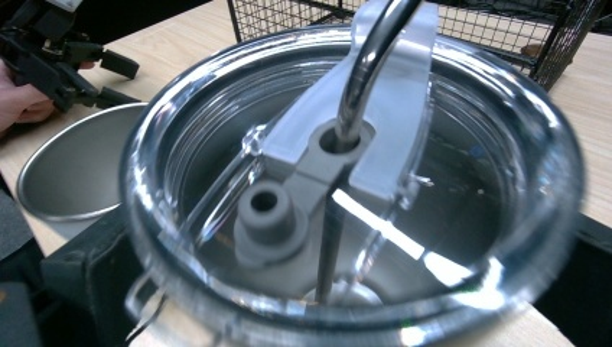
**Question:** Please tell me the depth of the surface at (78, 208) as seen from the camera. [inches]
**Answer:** Roughly 7.2 inches.

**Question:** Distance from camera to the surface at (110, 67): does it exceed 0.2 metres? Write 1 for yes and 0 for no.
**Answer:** 1

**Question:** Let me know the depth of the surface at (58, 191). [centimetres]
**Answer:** Roughly 17.6 centimetres from the viewpoint.

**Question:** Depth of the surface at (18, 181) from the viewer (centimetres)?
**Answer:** It's about 15.7 centimetres away.

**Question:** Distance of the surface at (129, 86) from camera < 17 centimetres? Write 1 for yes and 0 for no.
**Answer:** 0

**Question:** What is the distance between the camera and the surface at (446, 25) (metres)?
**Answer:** Depth: 0.453 metres.

